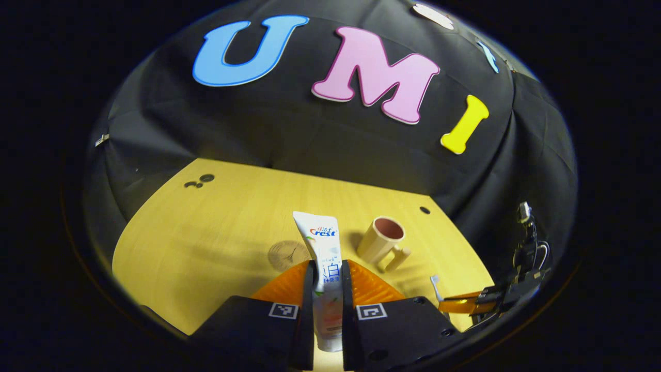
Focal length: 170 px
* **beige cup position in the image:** (x=381, y=241)
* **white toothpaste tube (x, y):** (x=324, y=248)
